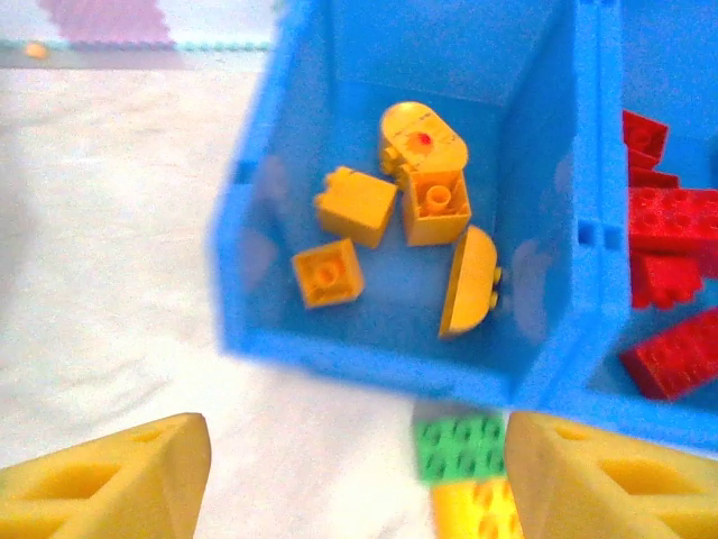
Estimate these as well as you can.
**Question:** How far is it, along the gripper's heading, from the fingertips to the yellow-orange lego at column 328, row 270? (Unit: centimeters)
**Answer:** 16.4cm

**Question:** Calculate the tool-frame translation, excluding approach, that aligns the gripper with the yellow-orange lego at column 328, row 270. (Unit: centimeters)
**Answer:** 1.5cm left, 4.0cm down

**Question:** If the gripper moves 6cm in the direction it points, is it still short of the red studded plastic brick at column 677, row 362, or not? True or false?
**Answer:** True

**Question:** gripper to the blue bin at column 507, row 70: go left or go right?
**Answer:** Right

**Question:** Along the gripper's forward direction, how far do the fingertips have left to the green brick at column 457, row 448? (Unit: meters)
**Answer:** 0.099m

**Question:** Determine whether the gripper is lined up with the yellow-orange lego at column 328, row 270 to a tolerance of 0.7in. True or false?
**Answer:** False

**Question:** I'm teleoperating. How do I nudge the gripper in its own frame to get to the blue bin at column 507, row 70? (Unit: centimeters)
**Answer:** 10.2cm right, 6.5cm up, 25.0cm forward

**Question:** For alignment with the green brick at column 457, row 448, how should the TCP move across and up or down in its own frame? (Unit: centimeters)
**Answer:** 5.5cm right, 11.4cm down

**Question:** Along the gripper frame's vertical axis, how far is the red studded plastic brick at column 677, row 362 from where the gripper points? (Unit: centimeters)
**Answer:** 8.1cm down

